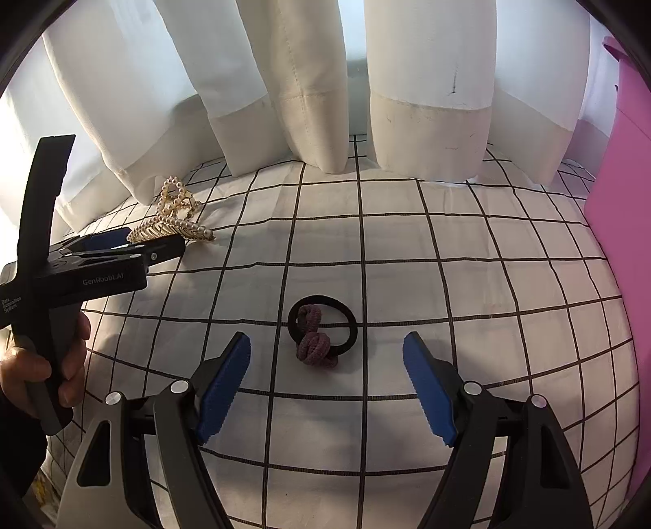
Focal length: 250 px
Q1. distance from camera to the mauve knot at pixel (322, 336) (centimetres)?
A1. Approximately 11.5 centimetres.

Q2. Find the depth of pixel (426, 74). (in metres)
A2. Approximately 0.108 metres.

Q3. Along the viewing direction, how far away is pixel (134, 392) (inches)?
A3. Approximately 4.6 inches.

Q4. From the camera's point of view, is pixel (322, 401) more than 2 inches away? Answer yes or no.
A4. Yes.

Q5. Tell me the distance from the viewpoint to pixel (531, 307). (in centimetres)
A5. Approximately 11.4 centimetres.

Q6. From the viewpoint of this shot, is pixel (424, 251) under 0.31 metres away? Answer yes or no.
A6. Yes.

